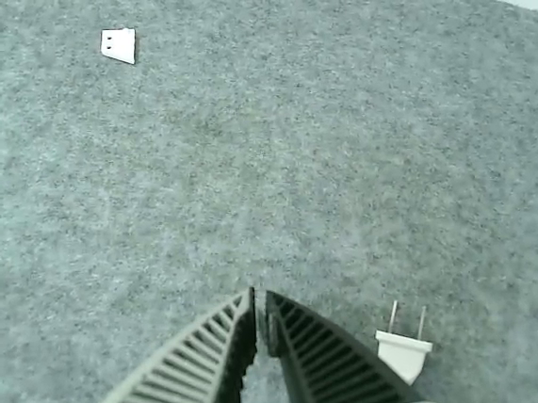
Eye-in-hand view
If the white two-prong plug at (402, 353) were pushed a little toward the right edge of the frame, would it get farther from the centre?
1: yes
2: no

1

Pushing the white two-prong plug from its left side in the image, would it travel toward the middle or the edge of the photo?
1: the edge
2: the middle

1

